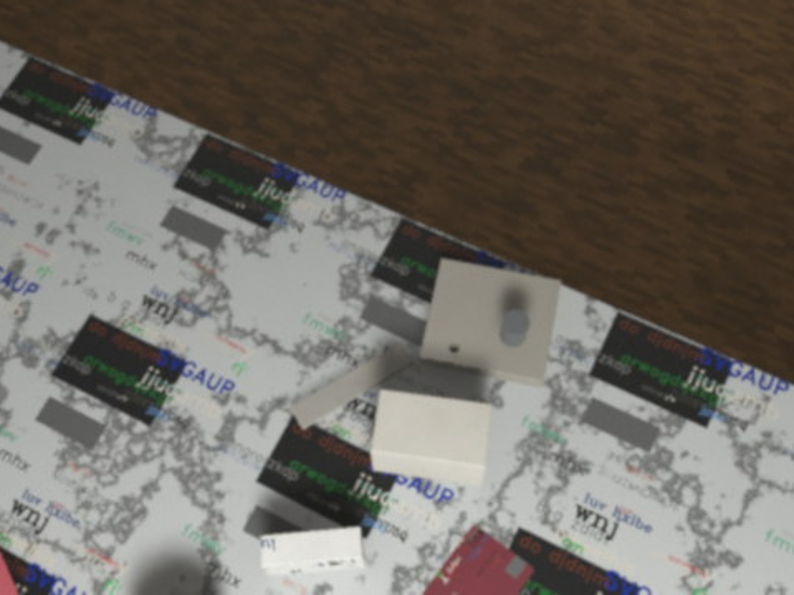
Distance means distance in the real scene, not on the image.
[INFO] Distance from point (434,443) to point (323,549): 10.6 centimetres
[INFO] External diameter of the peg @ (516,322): 2.0 centimetres
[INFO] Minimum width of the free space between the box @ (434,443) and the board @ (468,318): 3.9 centimetres
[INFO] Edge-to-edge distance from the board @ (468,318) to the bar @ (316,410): 0.5 centimetres
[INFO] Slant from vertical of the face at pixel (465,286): 90°
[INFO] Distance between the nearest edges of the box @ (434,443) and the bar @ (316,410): 2.0 centimetres
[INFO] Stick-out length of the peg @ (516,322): 2.7 centimetres
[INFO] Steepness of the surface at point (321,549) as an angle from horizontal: 0°
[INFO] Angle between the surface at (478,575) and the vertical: 90°
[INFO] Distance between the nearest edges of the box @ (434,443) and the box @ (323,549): 5.0 centimetres
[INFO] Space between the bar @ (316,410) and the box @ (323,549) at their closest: 8.5 centimetres
